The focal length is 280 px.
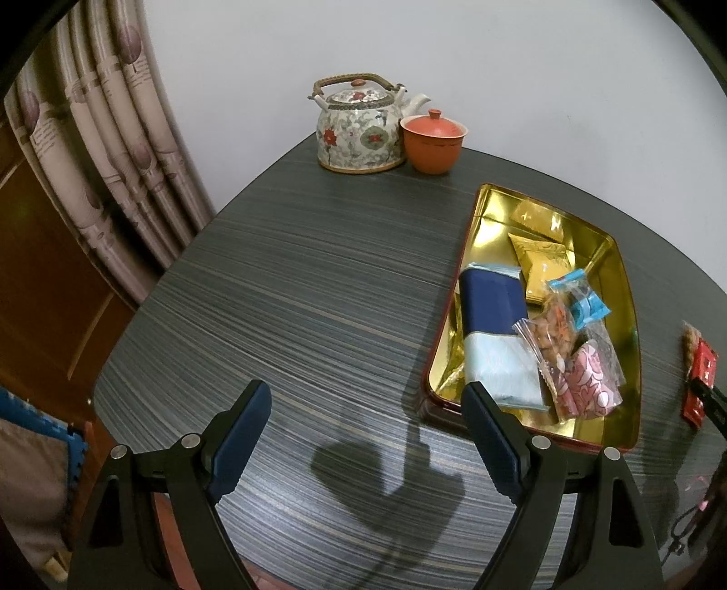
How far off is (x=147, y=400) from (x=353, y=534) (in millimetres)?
206

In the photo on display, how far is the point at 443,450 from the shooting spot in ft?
0.553

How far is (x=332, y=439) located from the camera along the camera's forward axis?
0.178m

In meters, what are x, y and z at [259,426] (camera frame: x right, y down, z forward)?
(-0.039, 0.046, 0.094)

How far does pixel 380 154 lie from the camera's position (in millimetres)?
334

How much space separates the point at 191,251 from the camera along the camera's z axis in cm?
29.3

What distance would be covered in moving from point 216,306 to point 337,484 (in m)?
0.191

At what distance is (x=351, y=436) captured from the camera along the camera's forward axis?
0.585 feet

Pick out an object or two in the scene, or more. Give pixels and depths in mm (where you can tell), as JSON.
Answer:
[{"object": "curtain", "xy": [104, 135]}, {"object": "pink packet", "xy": [586, 386], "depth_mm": 136}, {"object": "dark striped table", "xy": [295, 281], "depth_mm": 256}, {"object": "orange lidded cup", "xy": [431, 140], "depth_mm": 293}, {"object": "floral teapot", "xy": [361, 129], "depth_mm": 305}, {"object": "gold-lined toffee tin", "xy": [481, 213]}]

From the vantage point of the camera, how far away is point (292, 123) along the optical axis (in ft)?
1.613

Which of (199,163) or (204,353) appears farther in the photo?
(199,163)

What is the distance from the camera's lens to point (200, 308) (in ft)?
0.802

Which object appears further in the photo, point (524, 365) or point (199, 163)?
point (199, 163)

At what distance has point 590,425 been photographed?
0.524 ft

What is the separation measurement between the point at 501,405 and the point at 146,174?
2.996 ft

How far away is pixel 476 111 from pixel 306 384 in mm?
457

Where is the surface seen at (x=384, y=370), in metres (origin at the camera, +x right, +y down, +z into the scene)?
(0.017, 0.048, 0.205)

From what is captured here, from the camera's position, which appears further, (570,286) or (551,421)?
(570,286)
